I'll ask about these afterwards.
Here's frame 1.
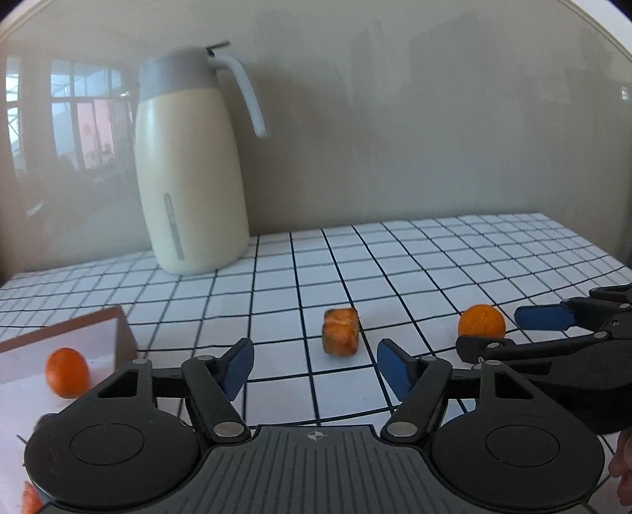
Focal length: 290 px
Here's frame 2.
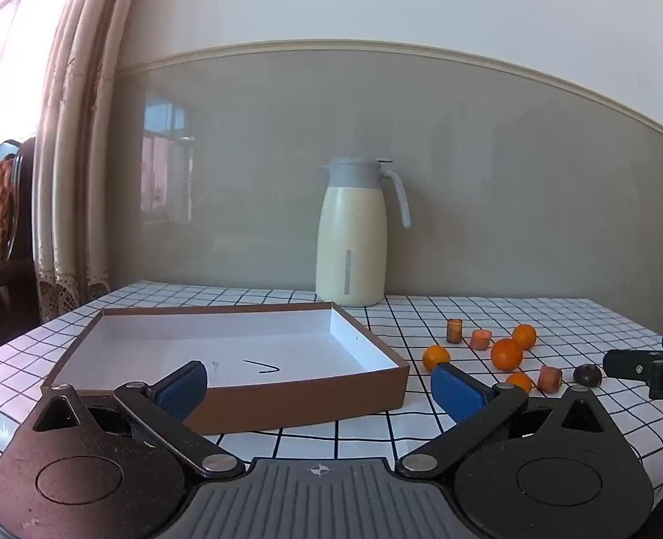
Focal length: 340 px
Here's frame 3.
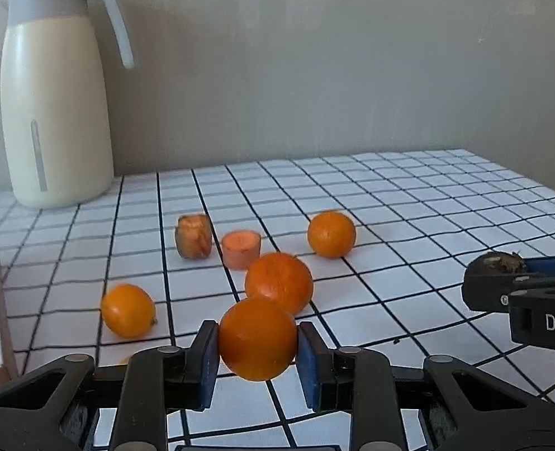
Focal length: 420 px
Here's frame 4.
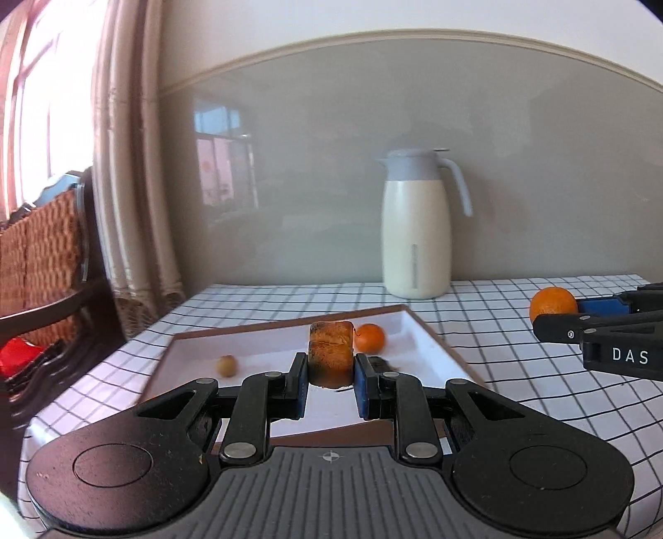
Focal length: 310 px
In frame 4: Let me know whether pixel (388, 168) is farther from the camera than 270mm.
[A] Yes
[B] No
[A] Yes
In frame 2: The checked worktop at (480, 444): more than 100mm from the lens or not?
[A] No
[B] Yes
[A] No
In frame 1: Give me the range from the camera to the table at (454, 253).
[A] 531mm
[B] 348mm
[B] 348mm
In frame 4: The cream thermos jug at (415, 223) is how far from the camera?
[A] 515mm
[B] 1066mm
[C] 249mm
[A] 515mm
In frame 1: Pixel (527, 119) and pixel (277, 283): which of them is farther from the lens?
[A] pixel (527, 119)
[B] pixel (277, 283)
[A] pixel (527, 119)
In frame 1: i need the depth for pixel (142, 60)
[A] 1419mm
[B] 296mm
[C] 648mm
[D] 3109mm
[B] 296mm
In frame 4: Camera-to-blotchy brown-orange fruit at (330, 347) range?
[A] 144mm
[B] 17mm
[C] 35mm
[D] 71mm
[A] 144mm
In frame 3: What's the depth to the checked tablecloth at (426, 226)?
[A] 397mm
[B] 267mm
[A] 397mm
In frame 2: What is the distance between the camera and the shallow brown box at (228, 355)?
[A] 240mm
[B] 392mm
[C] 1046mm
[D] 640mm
[B] 392mm
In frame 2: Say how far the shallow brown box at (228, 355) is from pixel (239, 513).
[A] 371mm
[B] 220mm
[A] 371mm
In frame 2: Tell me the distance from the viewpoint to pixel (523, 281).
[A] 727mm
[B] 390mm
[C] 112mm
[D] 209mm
[A] 727mm
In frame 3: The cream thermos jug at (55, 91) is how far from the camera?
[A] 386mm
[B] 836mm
[A] 386mm
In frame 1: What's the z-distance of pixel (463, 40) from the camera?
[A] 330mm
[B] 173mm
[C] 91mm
[A] 330mm
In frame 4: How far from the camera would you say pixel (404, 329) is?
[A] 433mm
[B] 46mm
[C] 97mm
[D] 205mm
[A] 433mm
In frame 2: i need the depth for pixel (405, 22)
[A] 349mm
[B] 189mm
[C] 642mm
[C] 642mm
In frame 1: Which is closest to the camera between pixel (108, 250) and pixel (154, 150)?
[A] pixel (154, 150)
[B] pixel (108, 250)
[A] pixel (154, 150)
